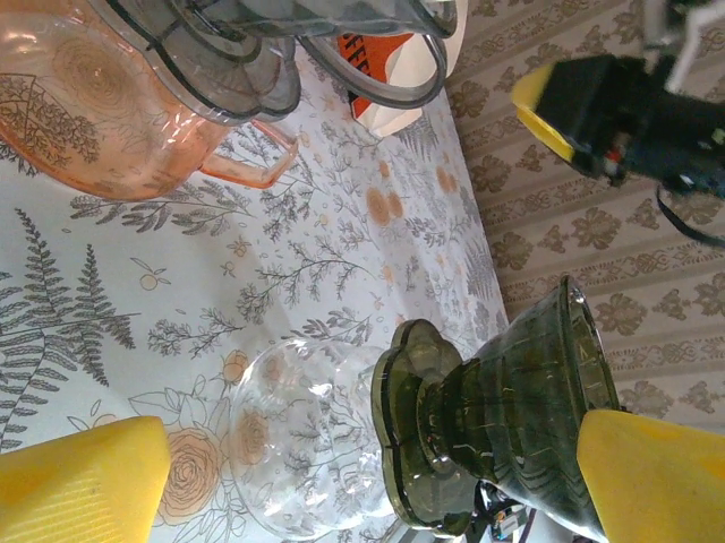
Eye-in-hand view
Need depth of the spot at (50, 395) from the camera. Measure in cm. Tell me briefly.
The depth is 16.6 cm.
Of the spot at (367, 252) and the spot at (307, 417), which sits deeper in the scene? Tell me briefly.
The more distant is the spot at (367, 252).
Please give distance of the spot at (50, 395) from the spot at (74, 381). Measure in cm. Tell me briefly.
About 0.9 cm.
So how far away from us is the spot at (162, 515) in this picture? Measure in cm. Tell me briefly.
It's roughly 19.0 cm from the lens.
Can you tell how far the spot at (152, 282) is from the camera? Measure in cm. Tell me briefly.
21.3 cm from the camera.
depth from camera for the spot at (74, 381)
Measure in cm. Tell me briefly.
About 17.4 cm.
Determine whether the spot at (321, 433) is located at a distance greater than 61 cm from the camera.
Nope
